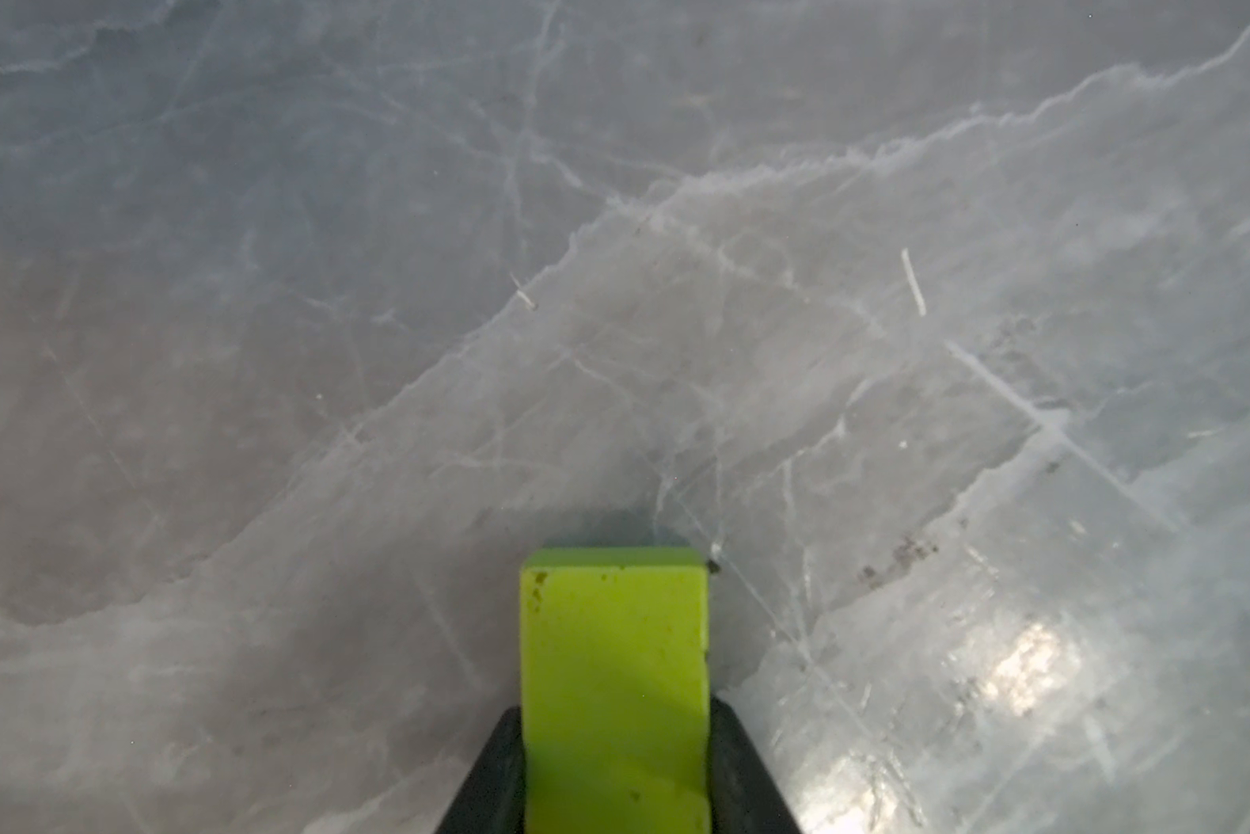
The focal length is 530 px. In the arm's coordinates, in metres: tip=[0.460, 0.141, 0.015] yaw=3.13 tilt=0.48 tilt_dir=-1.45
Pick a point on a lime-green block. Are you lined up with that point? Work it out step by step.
Lime-green block: pixel (613, 607)
Where the gripper would land: (623, 737)
Gap right in the image ≈ -0.001 m
Gap up in the image ≈ 0.025 m
Image right, in the arm's axes = (cos(yaw), sin(yaw)) = (cos(3.13), sin(3.13)) = (-1.000, 0.012)
Image up, in the arm's axes = (-sin(yaw), cos(yaw)) = (-0.012, -1.000)
Move = gap right * image right + gap up * image up = -0.001 * (-1.000, 0.012) + 0.025 * (-0.012, -1.000) = (0.001, -0.025) m
Goal = tip + move = (0.460, 0.141) + (0.001, -0.025) = (0.461, 0.116) m
Distance to move = sqrt(0.001^2 + (-0.025)^2) = 0.025 m
Lined up (within 0.02 m)? 0.025 >= 0.02, so no
